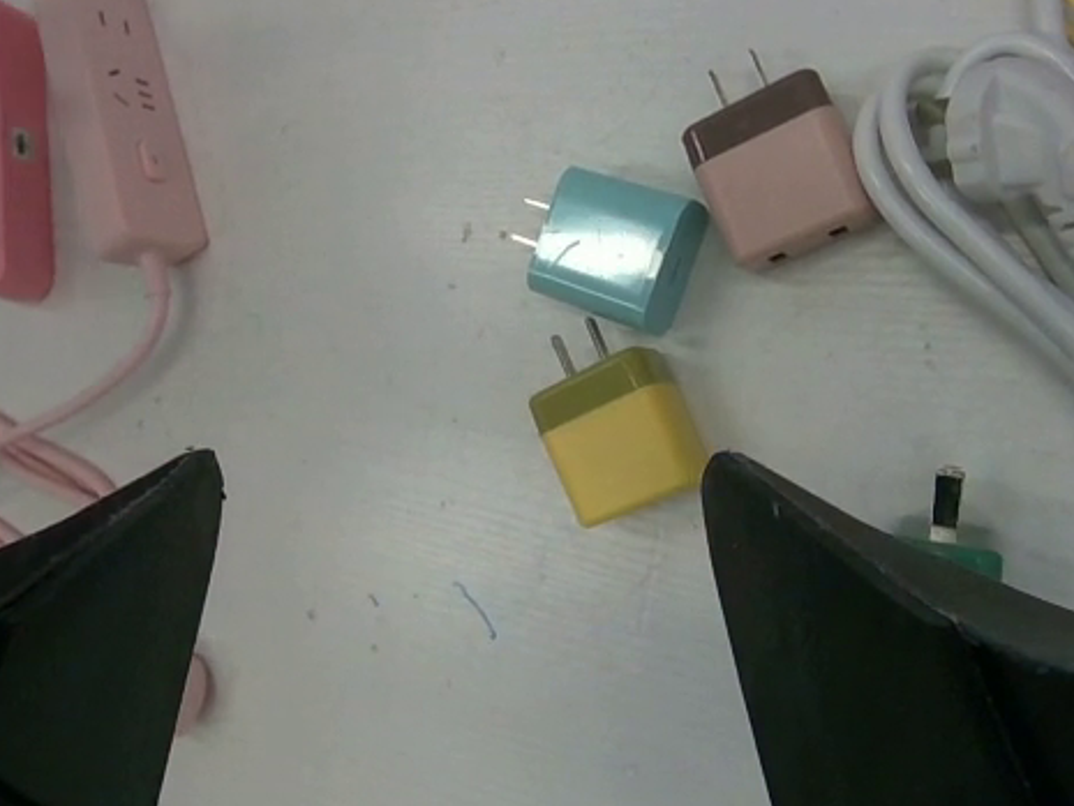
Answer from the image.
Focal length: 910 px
If the left and right halves of the photo were swapped, would the pale pink power strip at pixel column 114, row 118 end up in the right half?
=> Yes.
Where should a robot be, left or right of the pale pink power strip, to pull it away from the side edge of the picture it's nearest?
=> Right.
If this photo were turned upside down, which would then appear lower in it: the blue cube socket or the yellow charger?
=> The blue cube socket.
When handing tools across in bottom-to-top image order, which of the yellow charger or the pale pink power strip passes over first?
=> The yellow charger.
